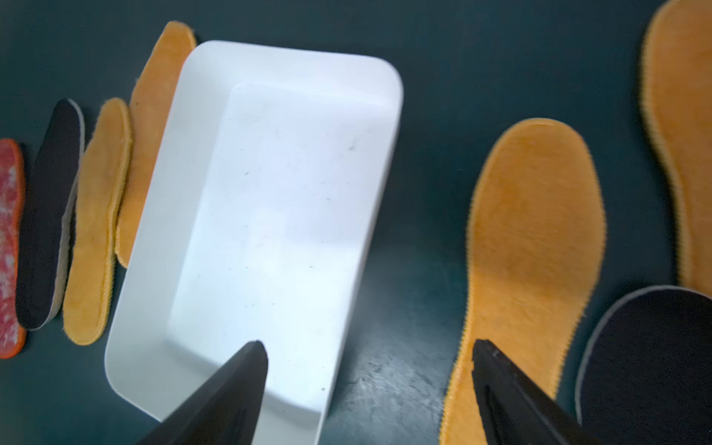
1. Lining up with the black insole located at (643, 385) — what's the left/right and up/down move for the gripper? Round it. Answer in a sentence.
Slide 6 in right and 2 in down.
